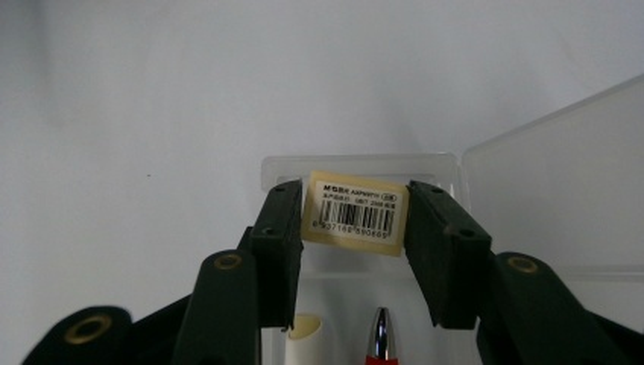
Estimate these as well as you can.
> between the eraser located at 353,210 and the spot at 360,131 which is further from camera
the spot at 360,131
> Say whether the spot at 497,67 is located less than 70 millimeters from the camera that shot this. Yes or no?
no
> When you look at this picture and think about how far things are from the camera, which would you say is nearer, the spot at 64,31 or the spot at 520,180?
the spot at 520,180
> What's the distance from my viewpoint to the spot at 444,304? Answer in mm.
70 millimeters
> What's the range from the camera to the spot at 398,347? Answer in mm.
122 millimeters
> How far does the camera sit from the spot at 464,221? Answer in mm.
72 millimeters
